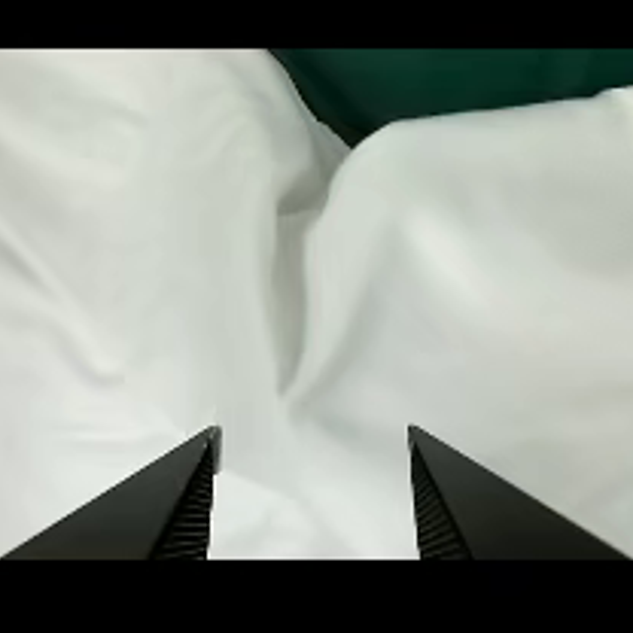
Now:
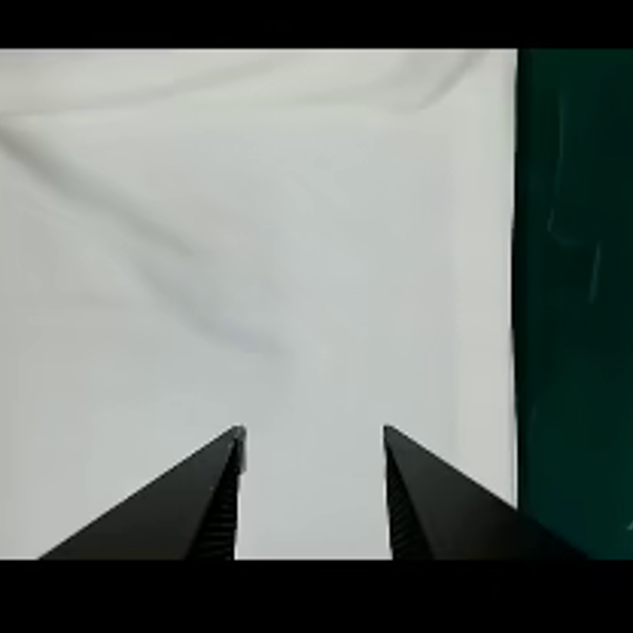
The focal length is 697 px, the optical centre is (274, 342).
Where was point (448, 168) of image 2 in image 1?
out of view
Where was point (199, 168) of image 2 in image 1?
[552, 497]
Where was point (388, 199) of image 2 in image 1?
out of view
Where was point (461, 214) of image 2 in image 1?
out of view
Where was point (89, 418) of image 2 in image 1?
out of view
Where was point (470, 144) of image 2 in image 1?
out of view
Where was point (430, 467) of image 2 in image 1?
on the gripper
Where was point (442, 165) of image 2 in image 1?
out of view
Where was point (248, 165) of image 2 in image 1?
[605, 512]
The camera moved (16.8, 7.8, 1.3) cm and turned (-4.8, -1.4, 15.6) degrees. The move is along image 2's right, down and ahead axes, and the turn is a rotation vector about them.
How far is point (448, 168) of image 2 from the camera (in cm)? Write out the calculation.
Match in image 1: out of view, so can't triangulate
Depth by eye: about 26.2 cm
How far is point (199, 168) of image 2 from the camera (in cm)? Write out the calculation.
Match in image 1: (552, 497)
Lens distortion: small
With the camera's turn undone = (552, 497) rotated by (4.8, 1.4, -15.6) degrees = (592, 356)
Parallax in x = 592 - 199 = 393 px
Pixels from centre = 592 - 274 = 318 px
Depth = (focal length * move right - pixels from centre * move ahead) / parallax = (697 * 16.8 - 318 * 1.3) / 393 = (11709.6 - 413.4) / 393 = 11296.2 / 393 = 28.7 cm
